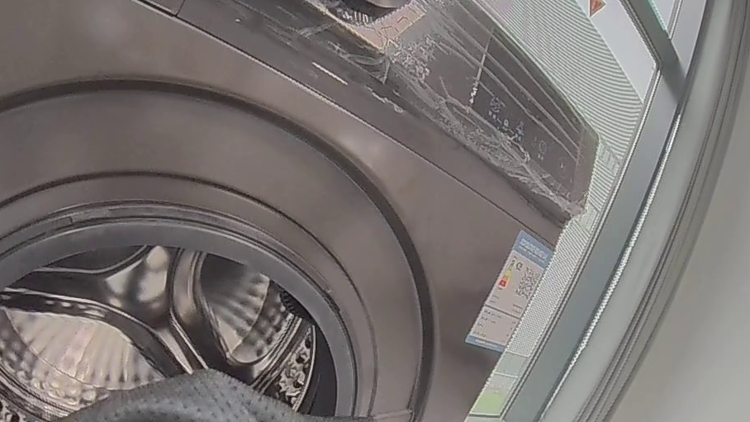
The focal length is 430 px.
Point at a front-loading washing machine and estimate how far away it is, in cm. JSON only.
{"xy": [135, 107], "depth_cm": 21.0}
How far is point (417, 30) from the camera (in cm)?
25.3
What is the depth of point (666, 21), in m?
1.66
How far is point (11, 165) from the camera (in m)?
0.19
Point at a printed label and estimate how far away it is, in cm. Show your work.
Position in the image: (515, 288)
Edges: (484, 347), (538, 240)
Apparent size = √((538 - 484)² + (347 - 240)²) = 120 px
Real size ≈ 11.3 cm
Distance from the camera = focal length · real size / apparent size = 430 · 11.3 / 120 = 40.5 cm
